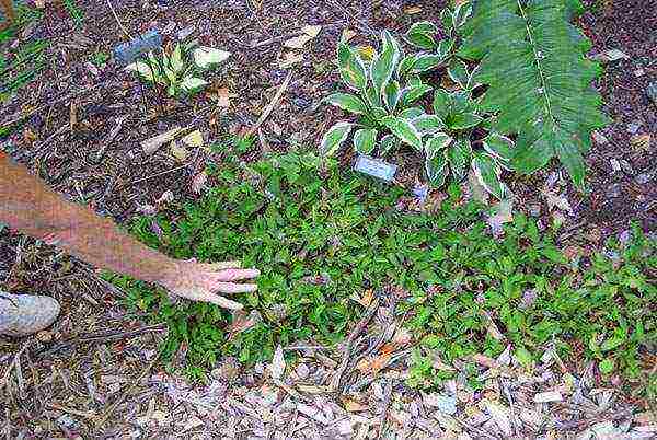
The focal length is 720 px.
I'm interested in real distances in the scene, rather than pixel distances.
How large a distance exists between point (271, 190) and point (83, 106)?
3.37ft

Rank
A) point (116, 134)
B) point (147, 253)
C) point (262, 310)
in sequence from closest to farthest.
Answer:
point (147, 253)
point (262, 310)
point (116, 134)

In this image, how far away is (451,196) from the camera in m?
2.80

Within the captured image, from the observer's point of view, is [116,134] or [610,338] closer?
[610,338]

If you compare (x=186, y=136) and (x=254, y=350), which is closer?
(x=254, y=350)

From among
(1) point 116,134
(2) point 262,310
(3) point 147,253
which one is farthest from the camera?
(1) point 116,134

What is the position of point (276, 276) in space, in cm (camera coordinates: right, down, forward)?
(-19, 21, 264)

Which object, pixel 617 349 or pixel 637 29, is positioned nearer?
pixel 617 349

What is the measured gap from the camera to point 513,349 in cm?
253

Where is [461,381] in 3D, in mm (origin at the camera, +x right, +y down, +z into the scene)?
(461, 560, 2494)

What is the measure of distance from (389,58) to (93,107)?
1.33m

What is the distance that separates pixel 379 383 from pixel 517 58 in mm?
1196

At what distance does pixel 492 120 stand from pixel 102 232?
60.0 inches

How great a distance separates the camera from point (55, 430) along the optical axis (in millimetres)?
2525

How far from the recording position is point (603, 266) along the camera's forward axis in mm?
2557

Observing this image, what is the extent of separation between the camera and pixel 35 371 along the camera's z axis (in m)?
2.65

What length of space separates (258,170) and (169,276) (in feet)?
2.26

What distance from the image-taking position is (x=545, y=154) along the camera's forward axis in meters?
2.15

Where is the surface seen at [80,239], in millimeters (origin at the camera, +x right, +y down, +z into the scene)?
(-688, 53, 1995)

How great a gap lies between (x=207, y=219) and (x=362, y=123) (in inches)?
29.4

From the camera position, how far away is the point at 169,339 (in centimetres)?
262

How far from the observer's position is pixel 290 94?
10.3 ft

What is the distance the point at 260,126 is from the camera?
3.07 metres
